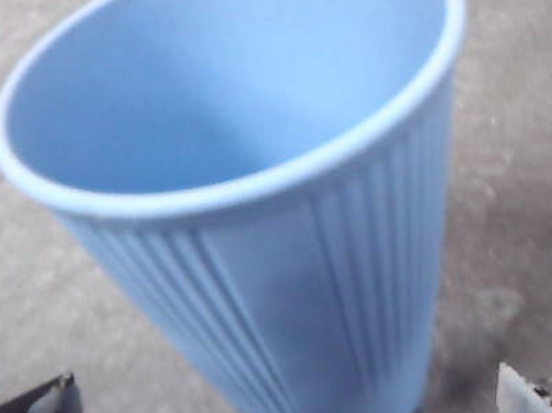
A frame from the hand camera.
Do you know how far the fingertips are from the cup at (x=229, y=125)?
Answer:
About 7 centimetres.
